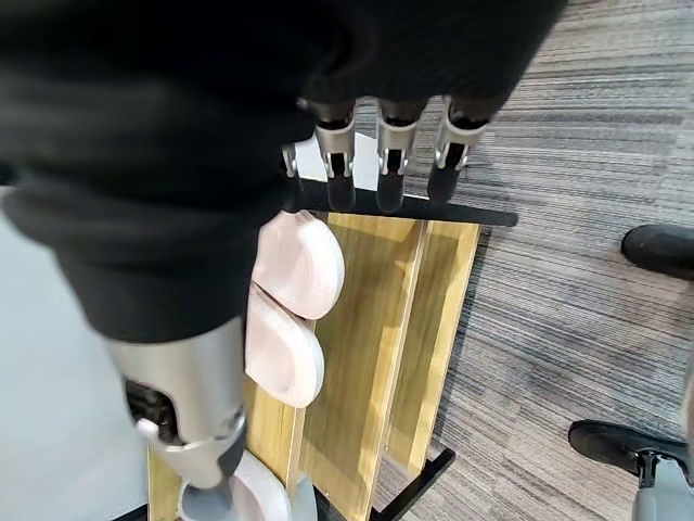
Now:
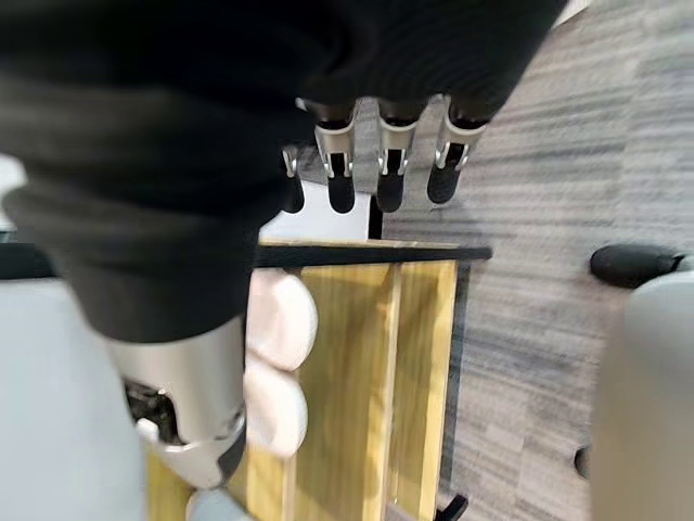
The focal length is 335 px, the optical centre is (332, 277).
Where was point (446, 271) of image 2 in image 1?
[467, 234]
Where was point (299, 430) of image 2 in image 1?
[316, 382]
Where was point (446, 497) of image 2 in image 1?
[435, 450]
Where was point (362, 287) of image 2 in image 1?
[382, 241]
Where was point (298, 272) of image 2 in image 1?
[324, 218]
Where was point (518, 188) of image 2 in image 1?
[558, 152]
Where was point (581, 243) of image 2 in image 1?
[616, 220]
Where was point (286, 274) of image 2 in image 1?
[312, 217]
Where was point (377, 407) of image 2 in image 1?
[385, 362]
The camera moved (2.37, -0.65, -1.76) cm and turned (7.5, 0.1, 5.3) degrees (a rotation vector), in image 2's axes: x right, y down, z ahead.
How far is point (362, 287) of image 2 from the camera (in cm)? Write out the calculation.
Same point in image 1: (382, 241)
Lens distortion: small
With the camera's turn undone = (382, 241) rotated by (-7.5, -0.1, -5.3) degrees = (380, 281)
Disparity in x = 380 - 362 = 18 px
Pixels from centre = 380 - 332 = 48 px
Depth = (focal length * move right - pixels from centre * move ahead) / disparity = (335 * 2.37 - 48 * (-1.76)) / 18 = (793.95 - (-84.48)) / 18 = 878.43 / 18 = 48.8 cm
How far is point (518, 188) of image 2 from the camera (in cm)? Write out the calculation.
Same point in image 1: (558, 152)
Lens distortion: small
With the camera's turn undone = (558, 152) rotated by (-7.5, -0.1, -5.3) degrees = (538, 181)
Disparity in x = 538 - 518 = 20 px
Pixels from centre = 538 - 332 = 206 px
Depth = (focal length * move right - pixels from centre * move ahead) / disparity = (335 * 2.37 - 206 * (-1.76)) / 20 = (793.95 - (-362.56)) / 20 = 1156.51 / 20 = 57.8 cm
